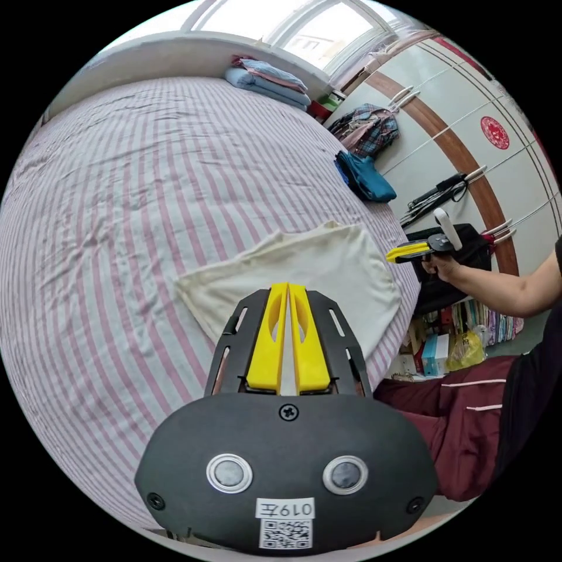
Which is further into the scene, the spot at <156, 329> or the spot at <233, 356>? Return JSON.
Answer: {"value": "spot at <156, 329>"}
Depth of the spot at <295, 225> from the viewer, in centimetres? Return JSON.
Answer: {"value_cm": 35.6}
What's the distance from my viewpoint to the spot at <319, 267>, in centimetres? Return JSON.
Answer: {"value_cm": 34.3}
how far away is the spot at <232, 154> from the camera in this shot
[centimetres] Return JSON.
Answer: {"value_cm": 33.6}
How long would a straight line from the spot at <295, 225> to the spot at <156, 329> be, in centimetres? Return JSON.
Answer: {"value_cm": 33.0}
